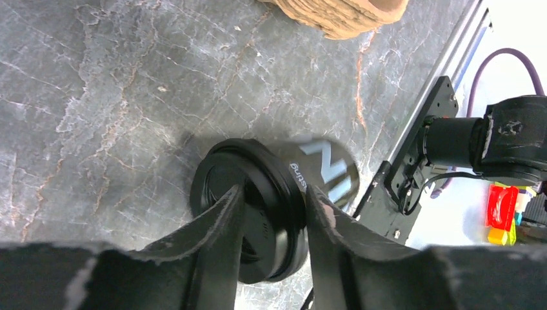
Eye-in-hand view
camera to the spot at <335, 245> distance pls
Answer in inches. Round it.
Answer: Roughly 3in from the viewpoint.
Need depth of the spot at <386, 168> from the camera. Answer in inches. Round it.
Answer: Somewhere near 13in.
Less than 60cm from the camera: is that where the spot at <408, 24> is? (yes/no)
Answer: yes
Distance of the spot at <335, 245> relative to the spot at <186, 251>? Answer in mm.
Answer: Somewhere around 37mm.
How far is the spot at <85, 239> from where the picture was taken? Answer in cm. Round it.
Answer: Approximately 16cm.
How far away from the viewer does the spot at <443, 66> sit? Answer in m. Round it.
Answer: I'd estimate 0.41m.
